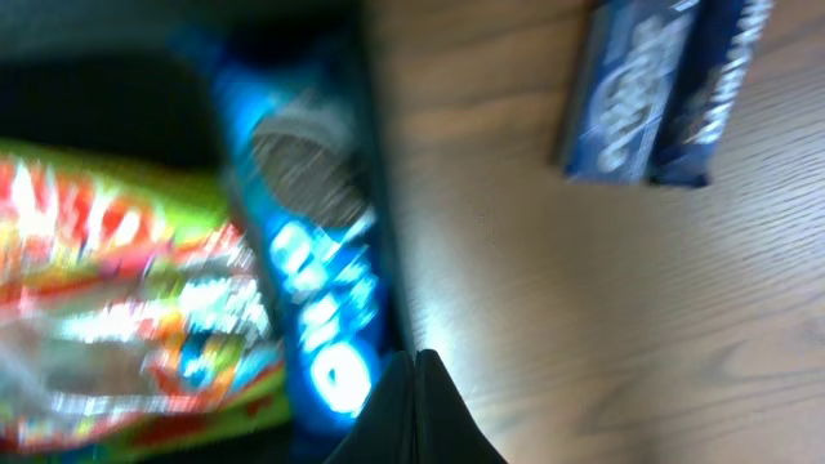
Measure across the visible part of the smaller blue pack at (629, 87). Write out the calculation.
Real span ≈ 4.2 cm
Edges: (581, 73), (668, 99)
Span in pixels = √((668 − 581)² + (99 − 73)²) = 91 px
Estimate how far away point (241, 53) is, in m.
0.158
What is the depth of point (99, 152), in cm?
16.5
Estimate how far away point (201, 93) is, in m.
0.164
